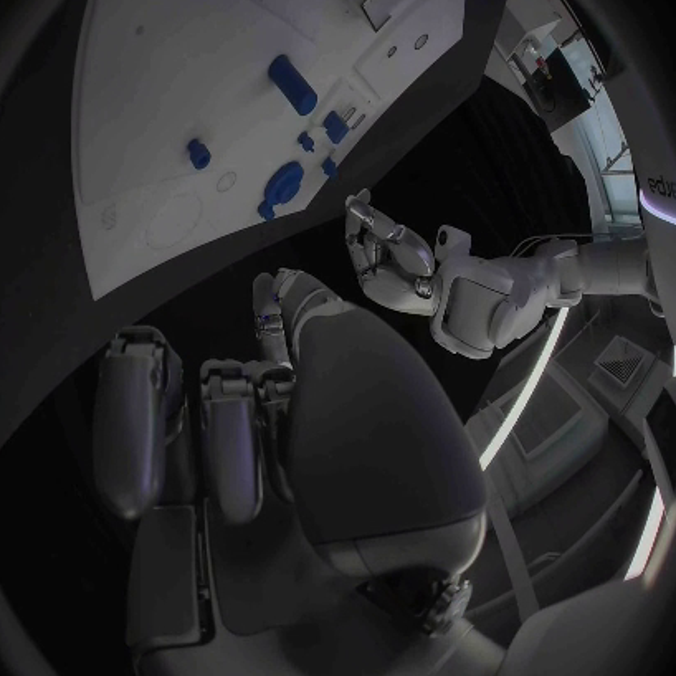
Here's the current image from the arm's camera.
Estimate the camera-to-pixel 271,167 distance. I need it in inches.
roughly 9.0 inches
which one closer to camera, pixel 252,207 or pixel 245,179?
pixel 245,179
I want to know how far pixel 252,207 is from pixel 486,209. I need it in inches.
roughly 48.6 inches
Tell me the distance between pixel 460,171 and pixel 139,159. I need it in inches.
roughly 50.0 inches
